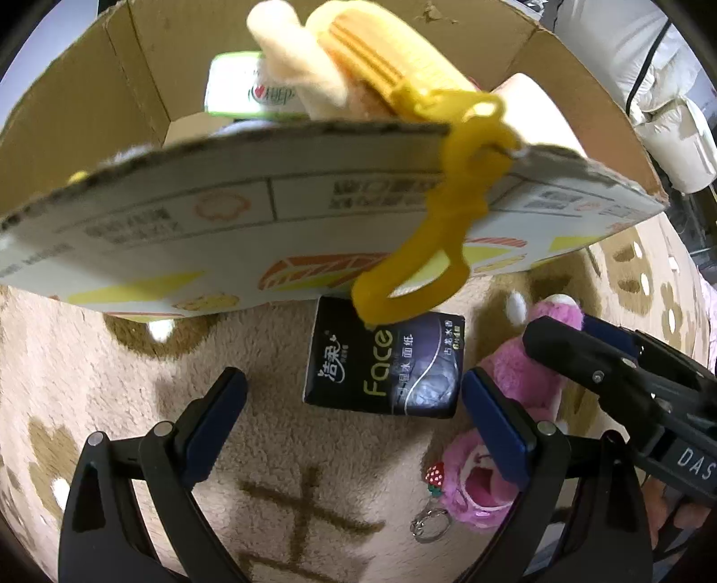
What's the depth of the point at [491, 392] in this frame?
roughly 3.4 in
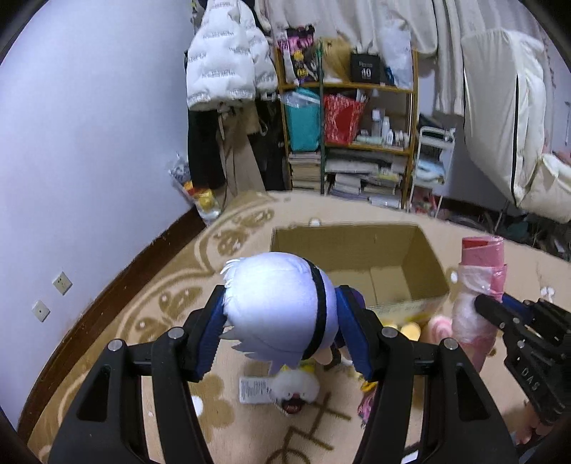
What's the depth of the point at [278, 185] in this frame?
roughly 52.0 in
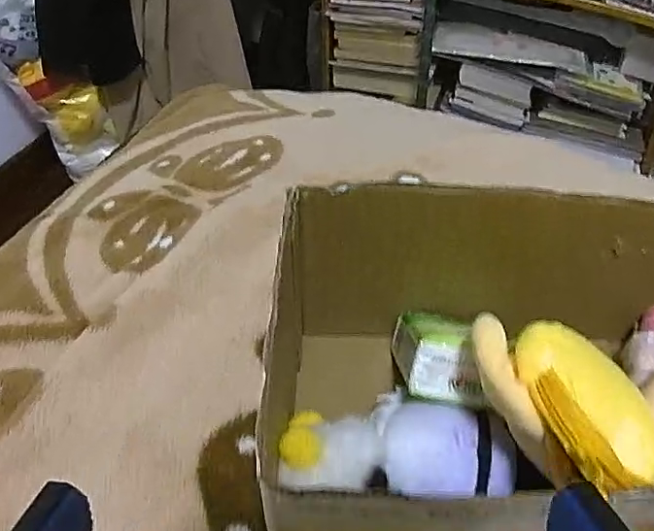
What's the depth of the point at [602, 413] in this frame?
roughly 7.8 in
